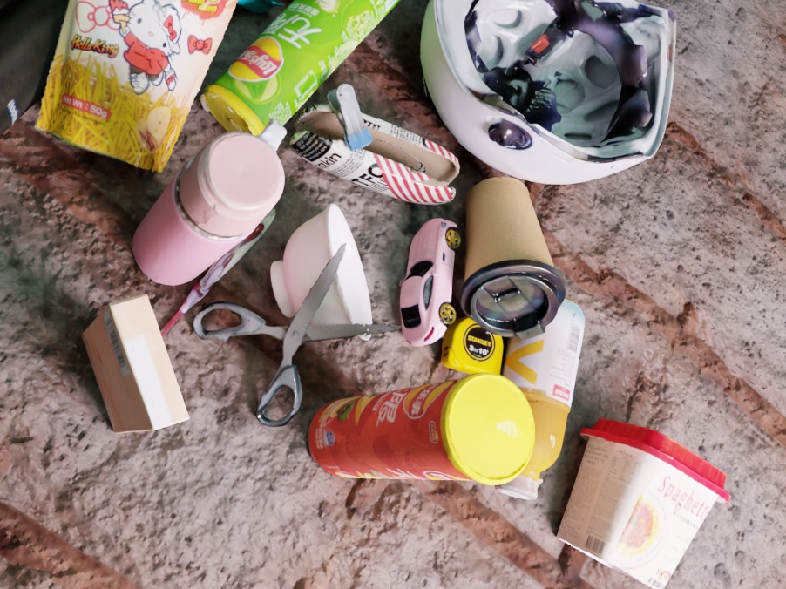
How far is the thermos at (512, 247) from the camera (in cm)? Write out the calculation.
Opposite edges: (516, 179), (507, 337)
Physical span across the view ~ 14.6 cm
Apparent span = sqrt((516 - 507)**2 + (337 - 179)**2) = 158 px
Focal length ~ 800 px
Depth = focal length * physical span / apparent span = 800 * 14.6 / 158 = 73.9 cm
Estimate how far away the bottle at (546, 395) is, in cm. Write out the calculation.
Opposite edges: (565, 299), (531, 500)
Physical span across the view ~ 19.0 cm
Apparent span = sqrt((565 - 531)**2 + (500 - 299)**2) = 204 px
Depth = focal length * physical span / apparent span = 800 * 19.0 / 204 = 74.5 cm
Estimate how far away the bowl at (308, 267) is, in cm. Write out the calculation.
Opposite edges: (329, 204), (329, 325)
Physical span across the view ~ 10.2 cm
Apparent span = 325 - 204 = 121 px
Depth = focal length * physical span / apparent span = 800 * 10.2 / 121 = 67.4 cm
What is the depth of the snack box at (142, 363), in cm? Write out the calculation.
Opposite edges: (110, 303), (153, 430)
Physical span across the view ~ 9.4 cm
Apparent span = sqrt((153 - 110)**2 + (430 - 303)**2) = 134 px
Depth = focal length * physical span / apparent span = 800 * 9.4 / 134 = 56.1 cm
